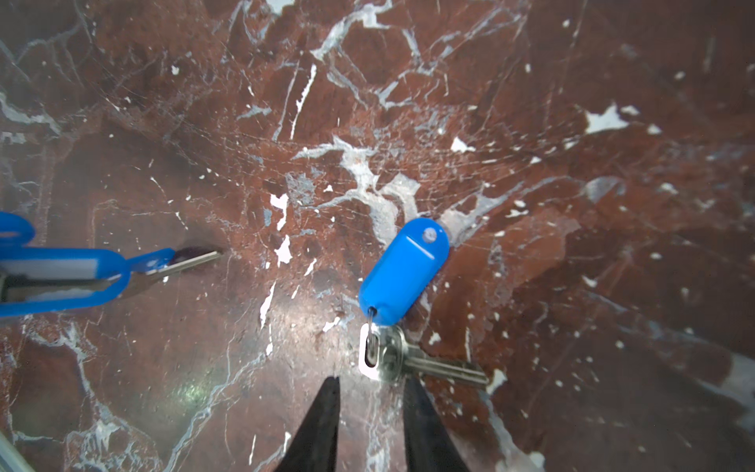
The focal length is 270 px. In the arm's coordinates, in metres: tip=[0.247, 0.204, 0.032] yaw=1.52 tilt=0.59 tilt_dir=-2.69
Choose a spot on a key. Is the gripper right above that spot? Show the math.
Key: at (433, 366)
Going straight down, the gripper lands at: (387, 362)
Gap right in the image ≈ 0.019 m
Gap up in the image ≈ 0.000 m
Image right, in the arm's axes = (cos(yaw), sin(yaw)) = (cos(1.52), sin(1.52)) = (0.051, 0.999)
Image up, in the arm's axes = (-sin(yaw), cos(yaw)) = (-0.999, 0.051)
Move = gap right × image right + gap up × image up = 0.019 × (0.051, 0.999) + 0.000 × (-0.999, 0.051) = (0.001, 0.019) m
Target = tip + move = (0.247, 0.204) + (0.001, 0.019) = (0.248, 0.223) m
Distance to move = √(0.001² + 0.019²) = 0.019 m
Lined up (within 0.02 m)? 0.019 < 0.02, so yes
